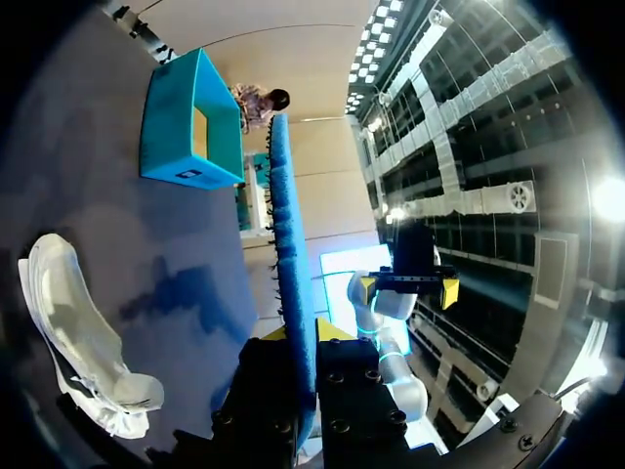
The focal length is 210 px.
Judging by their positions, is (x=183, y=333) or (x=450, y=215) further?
(x=450, y=215)

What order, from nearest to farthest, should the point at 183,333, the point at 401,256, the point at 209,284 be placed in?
1. the point at 401,256
2. the point at 183,333
3. the point at 209,284

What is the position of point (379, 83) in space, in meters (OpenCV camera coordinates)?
(2.223, -5.029, 4.986)

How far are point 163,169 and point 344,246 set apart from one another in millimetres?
2118

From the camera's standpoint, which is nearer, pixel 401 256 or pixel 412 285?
pixel 412 285

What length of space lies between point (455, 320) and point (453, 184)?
354.7 cm

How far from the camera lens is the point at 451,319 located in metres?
4.392

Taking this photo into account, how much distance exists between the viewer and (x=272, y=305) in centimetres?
221.1

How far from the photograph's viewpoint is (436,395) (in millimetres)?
4383

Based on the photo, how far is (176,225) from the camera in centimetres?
44.2

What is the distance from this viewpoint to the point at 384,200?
22.241 feet

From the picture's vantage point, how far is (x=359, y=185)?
7.957ft

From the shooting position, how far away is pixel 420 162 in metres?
4.900

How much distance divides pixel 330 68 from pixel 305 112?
80.1 cm

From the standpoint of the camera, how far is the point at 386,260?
1.794m

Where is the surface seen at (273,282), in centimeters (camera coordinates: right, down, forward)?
(-40.8, 48.4, 224.8)

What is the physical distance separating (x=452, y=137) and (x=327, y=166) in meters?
3.541

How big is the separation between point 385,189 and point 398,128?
225.3cm

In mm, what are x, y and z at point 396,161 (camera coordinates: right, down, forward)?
(2650, -2382, 5623)

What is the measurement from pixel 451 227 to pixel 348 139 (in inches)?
151.20

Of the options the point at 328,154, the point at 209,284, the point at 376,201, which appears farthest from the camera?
the point at 376,201

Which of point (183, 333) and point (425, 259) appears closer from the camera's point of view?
point (425, 259)

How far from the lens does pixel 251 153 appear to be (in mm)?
1752
